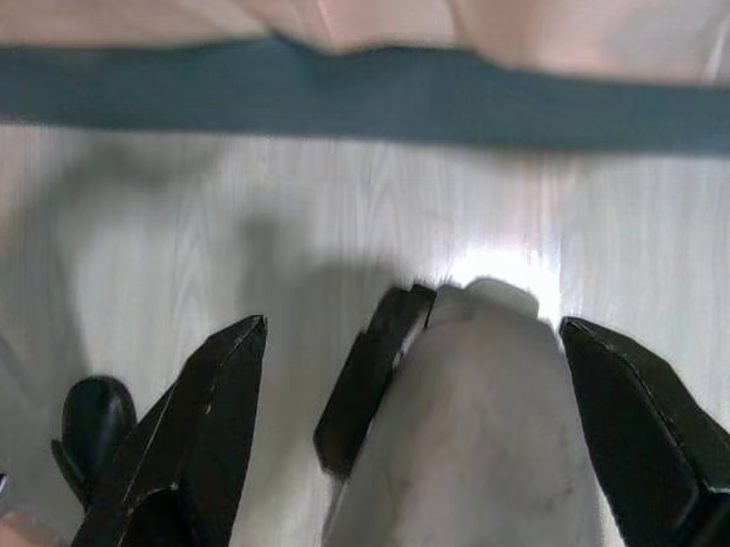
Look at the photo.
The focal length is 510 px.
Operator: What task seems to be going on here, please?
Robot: Handling a grey and black object with a gripper
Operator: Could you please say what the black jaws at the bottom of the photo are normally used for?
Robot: They are normally used for gripping and holding objects.
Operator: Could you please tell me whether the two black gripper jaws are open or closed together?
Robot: The jaws are spread apart, with a grey and black object between them.
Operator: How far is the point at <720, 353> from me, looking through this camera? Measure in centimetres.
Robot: Approx. 49.9 cm
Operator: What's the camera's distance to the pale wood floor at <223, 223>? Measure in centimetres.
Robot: Approx. 55.5 cm
